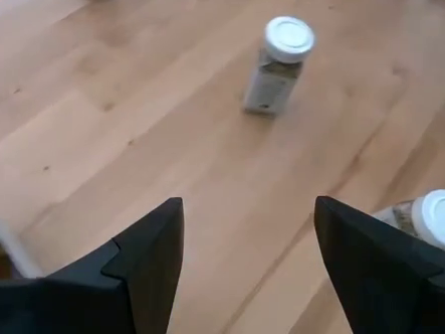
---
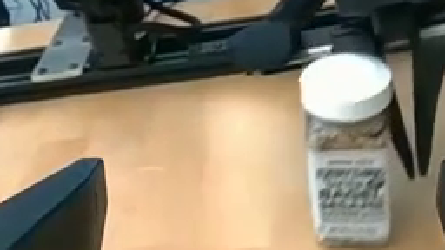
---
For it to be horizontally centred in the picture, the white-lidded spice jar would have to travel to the left.
